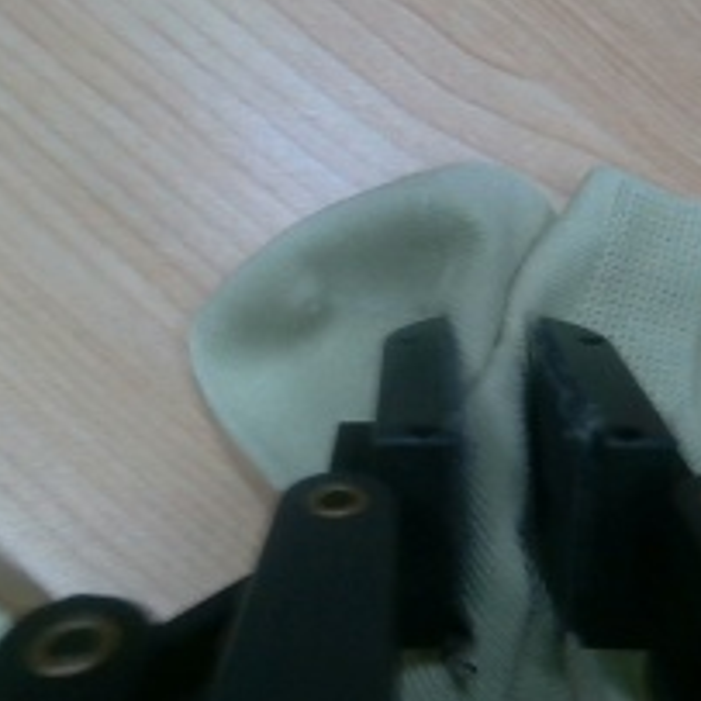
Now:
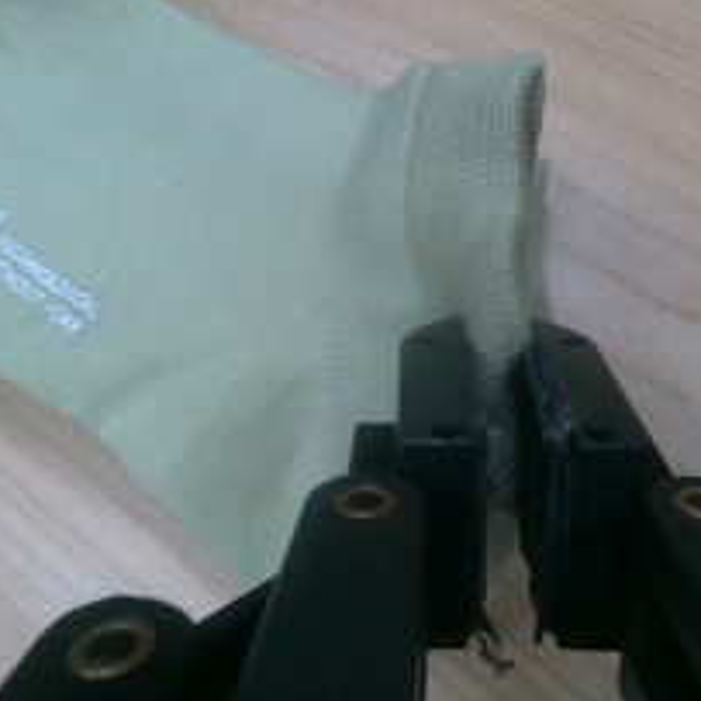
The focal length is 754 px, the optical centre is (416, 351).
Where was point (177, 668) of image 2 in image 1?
on the gripper
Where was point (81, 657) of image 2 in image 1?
on the gripper
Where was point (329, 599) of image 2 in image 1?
on the gripper
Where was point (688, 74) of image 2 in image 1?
out of view
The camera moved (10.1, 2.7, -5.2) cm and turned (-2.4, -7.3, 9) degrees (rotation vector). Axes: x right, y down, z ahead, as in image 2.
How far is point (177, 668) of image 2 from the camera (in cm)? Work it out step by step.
Match in image 1: it moves with the camera, so can't triangulate
Depth by eye ≈ 5.7 cm
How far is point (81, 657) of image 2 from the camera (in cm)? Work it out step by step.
Match in image 1: it moves with the camera, so can't triangulate
Depth by eye ≈ 5.7 cm
